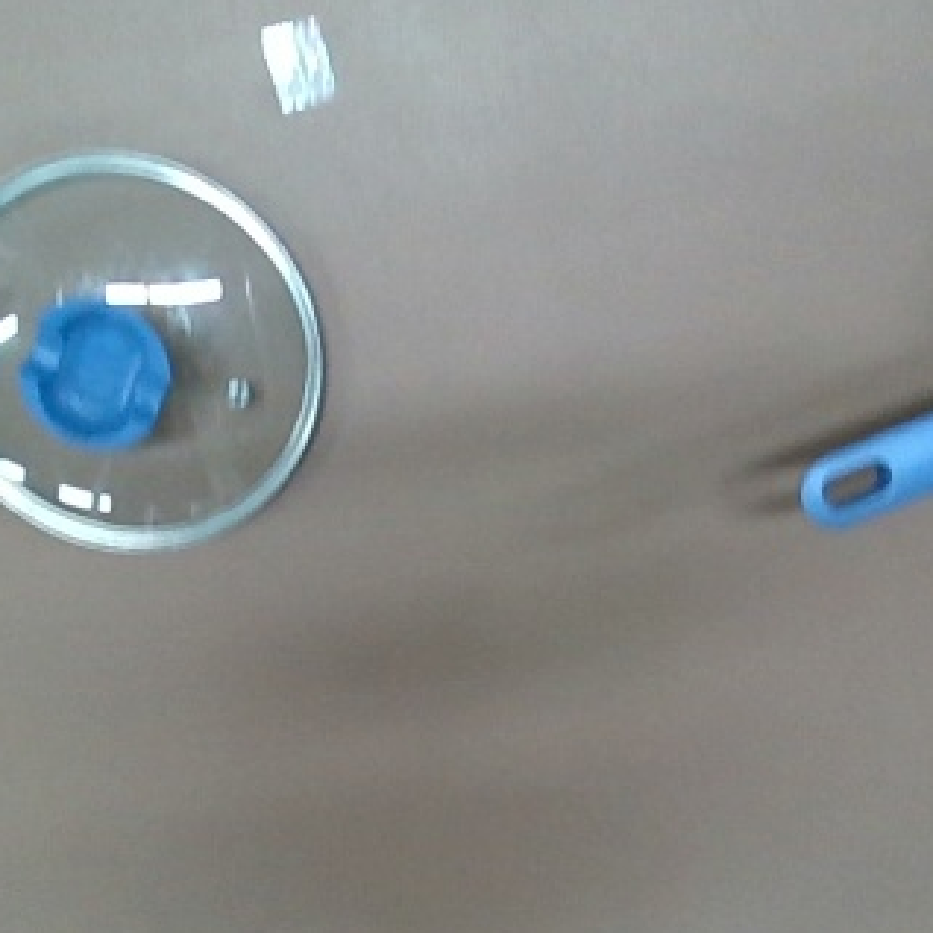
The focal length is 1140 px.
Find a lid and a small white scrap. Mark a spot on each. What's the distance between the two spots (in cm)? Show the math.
Lid: at (121, 347), depth ≈ 45.9 cm
Small white scrap: at (300, 66), depth ≈ 47.2 cm
Offset in the image plane ≈ 13.9 cm
Depth offset = 47.2 - 45.9 = 1.3 cm
Straight-line distance = sqrt(offset in the image plane^2 + depth offset^2) = sqrt(13.9^2 + 1.3^2) = 14.0 cm
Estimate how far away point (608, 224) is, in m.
0.499
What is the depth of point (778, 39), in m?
0.482
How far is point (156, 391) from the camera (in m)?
0.460
